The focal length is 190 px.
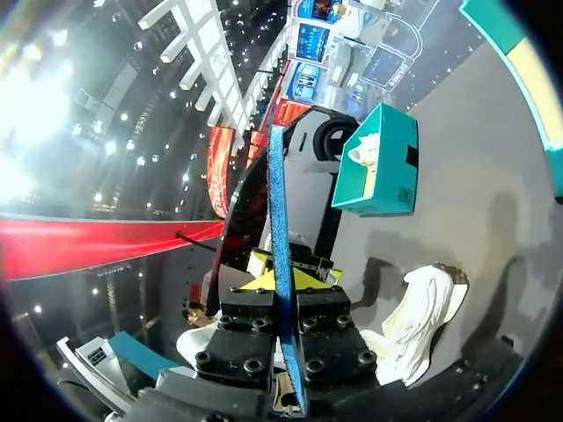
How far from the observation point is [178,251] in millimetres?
5922

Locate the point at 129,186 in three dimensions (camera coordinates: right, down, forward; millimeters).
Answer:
(-4690, -467, 4162)

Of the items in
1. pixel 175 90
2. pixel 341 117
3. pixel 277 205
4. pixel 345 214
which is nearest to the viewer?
pixel 277 205

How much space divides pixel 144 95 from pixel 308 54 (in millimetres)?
6167

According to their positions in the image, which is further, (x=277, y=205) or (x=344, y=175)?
(x=344, y=175)

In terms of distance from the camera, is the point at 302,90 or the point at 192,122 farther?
the point at 302,90

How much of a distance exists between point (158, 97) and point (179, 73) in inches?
46.08

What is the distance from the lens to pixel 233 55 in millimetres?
5841

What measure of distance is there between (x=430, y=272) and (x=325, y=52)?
7.816 meters

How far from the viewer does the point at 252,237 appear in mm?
2833

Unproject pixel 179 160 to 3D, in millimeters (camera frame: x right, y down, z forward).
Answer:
(-3768, -1484, 5732)

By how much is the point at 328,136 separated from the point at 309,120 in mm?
418

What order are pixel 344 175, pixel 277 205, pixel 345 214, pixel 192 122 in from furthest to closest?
1. pixel 192 122
2. pixel 345 214
3. pixel 344 175
4. pixel 277 205

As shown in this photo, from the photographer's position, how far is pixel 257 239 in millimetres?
2840

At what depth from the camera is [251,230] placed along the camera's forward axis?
2.833 m

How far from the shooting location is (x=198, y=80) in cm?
519.7

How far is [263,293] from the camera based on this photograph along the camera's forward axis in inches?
3.43

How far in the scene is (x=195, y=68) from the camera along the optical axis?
180.38 inches

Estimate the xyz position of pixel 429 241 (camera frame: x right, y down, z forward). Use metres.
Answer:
(0.324, 0.088, 0.321)

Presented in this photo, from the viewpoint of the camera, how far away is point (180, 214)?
631.5 cm

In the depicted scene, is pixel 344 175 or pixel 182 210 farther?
pixel 182 210

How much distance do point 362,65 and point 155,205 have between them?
26.362 feet

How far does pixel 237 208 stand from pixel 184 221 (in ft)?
15.380
